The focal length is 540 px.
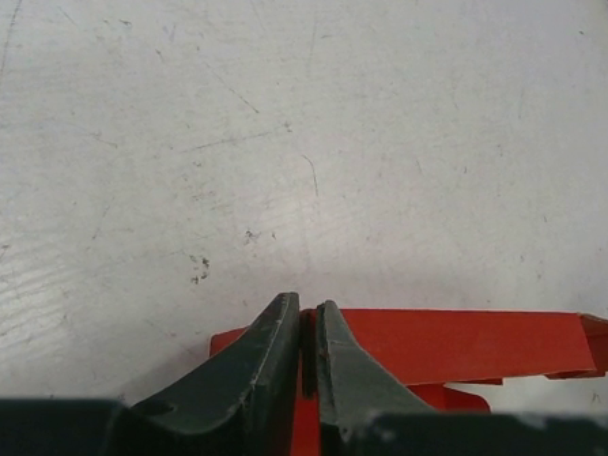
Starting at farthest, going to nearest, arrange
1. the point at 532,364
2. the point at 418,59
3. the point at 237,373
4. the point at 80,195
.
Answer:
the point at 418,59 → the point at 80,195 → the point at 532,364 → the point at 237,373

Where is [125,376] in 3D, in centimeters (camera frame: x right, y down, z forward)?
(-6.5, 5.4, 19.5)

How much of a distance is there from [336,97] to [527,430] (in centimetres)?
25.3

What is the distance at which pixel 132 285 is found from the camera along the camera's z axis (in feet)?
0.669

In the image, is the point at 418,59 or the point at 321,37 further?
the point at 418,59

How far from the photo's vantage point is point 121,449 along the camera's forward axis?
0.038 meters

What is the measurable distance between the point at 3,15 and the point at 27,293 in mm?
103

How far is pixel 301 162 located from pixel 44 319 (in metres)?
0.127

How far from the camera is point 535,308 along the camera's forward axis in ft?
1.025

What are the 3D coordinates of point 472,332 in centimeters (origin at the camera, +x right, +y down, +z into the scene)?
(5.6, 3.5, 17.5)

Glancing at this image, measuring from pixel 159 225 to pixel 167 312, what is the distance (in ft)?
0.113

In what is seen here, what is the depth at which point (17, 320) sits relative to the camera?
7.19 inches

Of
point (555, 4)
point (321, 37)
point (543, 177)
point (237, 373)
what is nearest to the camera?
point (237, 373)

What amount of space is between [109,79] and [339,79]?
4.46 inches

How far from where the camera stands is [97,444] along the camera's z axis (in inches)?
1.33

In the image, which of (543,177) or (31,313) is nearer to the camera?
(31,313)

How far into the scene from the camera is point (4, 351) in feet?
0.586

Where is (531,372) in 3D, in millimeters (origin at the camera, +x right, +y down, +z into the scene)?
(79, 50, 180)

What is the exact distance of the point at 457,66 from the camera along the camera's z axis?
324mm

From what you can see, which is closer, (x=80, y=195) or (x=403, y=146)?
(x=80, y=195)

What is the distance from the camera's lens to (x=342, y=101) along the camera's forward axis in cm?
27.3

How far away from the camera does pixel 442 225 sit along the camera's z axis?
29.0cm

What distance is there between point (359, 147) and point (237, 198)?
75 mm
